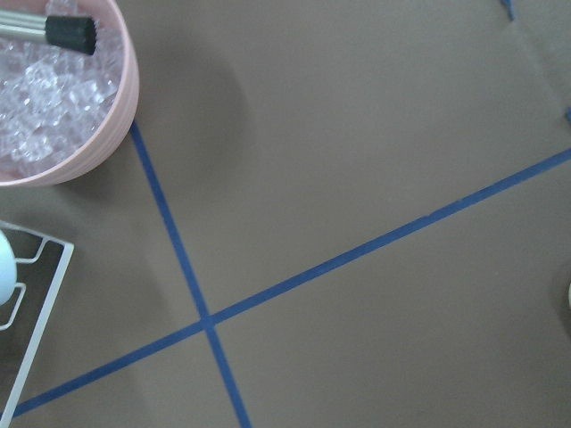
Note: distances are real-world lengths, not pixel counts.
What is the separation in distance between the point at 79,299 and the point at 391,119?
359mm

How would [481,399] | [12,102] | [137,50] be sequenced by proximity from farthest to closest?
[137,50] → [12,102] → [481,399]

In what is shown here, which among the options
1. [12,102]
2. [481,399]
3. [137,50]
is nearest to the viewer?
[481,399]

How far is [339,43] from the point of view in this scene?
433 millimetres

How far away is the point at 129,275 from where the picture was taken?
1.352 ft

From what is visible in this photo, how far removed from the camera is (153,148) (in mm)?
430

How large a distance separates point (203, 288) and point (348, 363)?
0.15 metres

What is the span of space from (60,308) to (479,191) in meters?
0.43

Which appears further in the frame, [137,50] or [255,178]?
[137,50]

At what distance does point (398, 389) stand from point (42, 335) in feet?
1.14

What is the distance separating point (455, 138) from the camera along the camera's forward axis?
411mm

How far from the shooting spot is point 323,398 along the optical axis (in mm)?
384

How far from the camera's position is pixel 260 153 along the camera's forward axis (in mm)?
422

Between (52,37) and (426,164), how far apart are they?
13.74 inches

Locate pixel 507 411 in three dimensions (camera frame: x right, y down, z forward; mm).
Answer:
(199, 176, 372)

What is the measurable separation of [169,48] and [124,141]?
11.1 cm

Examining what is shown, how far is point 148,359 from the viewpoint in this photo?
15.72 inches

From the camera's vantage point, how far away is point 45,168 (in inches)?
15.69

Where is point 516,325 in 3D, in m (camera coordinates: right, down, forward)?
(0.212, 0.101, 0.382)

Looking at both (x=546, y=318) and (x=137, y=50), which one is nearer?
(x=546, y=318)

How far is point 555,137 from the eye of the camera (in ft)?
1.33

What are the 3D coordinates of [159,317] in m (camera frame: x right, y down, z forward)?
(-0.123, 0.099, 0.404)

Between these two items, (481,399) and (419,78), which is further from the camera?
(419,78)
